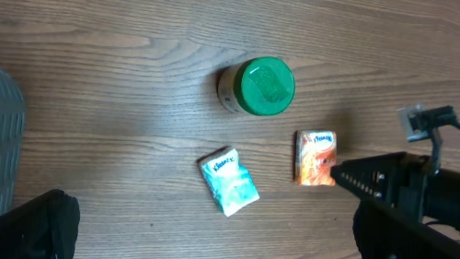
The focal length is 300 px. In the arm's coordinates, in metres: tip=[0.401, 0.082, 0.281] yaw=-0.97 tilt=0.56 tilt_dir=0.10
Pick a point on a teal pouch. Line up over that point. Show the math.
Teal pouch: at (226, 175)
Where the gripper would land: (144, 134)
Gap right in the image: about 0.097 m
Gap up in the image: about -0.050 m
Image right, in the arm's axes = (cos(yaw), sin(yaw)) = (cos(-0.97), sin(-0.97)) = (0.565, -0.825)
Image up, in the arm's axes = (-sin(yaw), cos(yaw)) = (0.825, 0.565)
Move = gap right * image right + gap up * image up = 0.097 * (0.565, -0.825) + (-0.050) * (0.825, 0.565) = (0.014, -0.108) m
New position = tip + move = (0.401, 0.082) + (0.014, -0.108) = (0.415, -0.026) m
Length of the move = sqrt(0.014^2 + (-0.108)^2) = 0.109 m
Lined up before moving (within 0.02 m)? 0.109 >= 0.02, so no
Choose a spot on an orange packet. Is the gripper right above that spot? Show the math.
Orange packet: at (316, 142)
Where the gripper would land: (144, 134)
Gap right in the image: about 0.227 m
Gap up in the image: about -0.012 m
Image right, in the arm's axes = (cos(yaw), sin(yaw)) = (cos(-0.97), sin(-0.97)) = (0.565, -0.825)
Image up, in the arm's axes = (-sin(yaw), cos(yaw)) = (0.825, 0.565)
Move = gap right * image right + gap up * image up = 0.227 * (0.565, -0.825) + (-0.012) * (0.825, 0.565) = (0.118, -0.194) m
New position = tip + move = (0.401, 0.082) + (0.118, -0.194) = (0.519, -0.112) m
Length of the move = sqrt(0.118^2 + (-0.194)^2) = 0.227 m
Lined up (within 0.02 m)? 0.227 >= 0.02, so no
